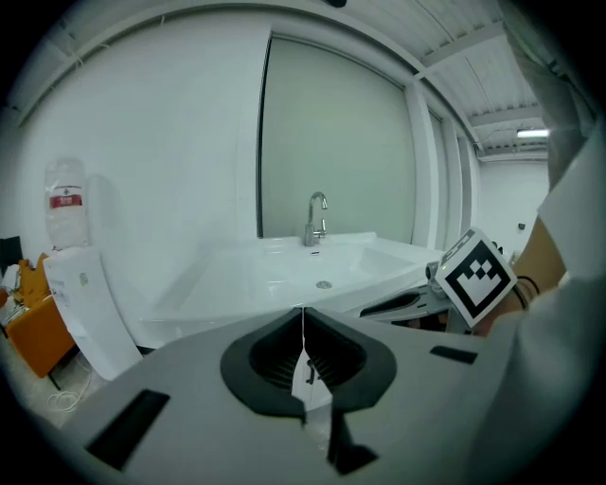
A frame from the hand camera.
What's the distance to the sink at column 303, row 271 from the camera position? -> around 25.8 inches
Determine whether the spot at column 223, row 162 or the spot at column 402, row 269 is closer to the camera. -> the spot at column 402, row 269
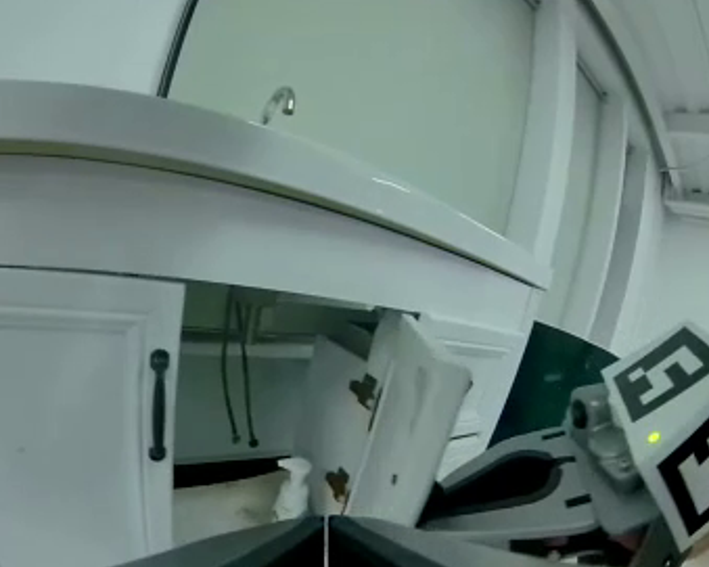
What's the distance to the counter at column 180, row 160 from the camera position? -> around 9.2 inches
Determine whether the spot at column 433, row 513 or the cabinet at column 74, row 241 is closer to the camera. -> the spot at column 433, row 513
